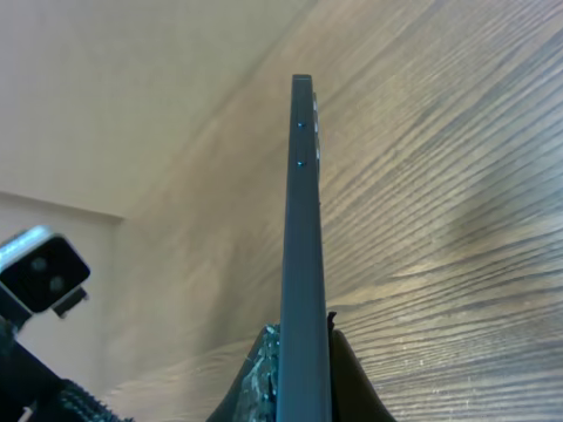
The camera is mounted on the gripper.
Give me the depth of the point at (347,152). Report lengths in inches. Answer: 14.5 in
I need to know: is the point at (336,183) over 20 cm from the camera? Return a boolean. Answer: True
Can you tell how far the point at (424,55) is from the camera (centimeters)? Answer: 31.9 cm
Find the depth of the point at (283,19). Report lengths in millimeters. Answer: 506 mm
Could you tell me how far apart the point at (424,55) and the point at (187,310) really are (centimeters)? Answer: 45.6 cm
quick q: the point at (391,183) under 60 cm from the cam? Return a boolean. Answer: True
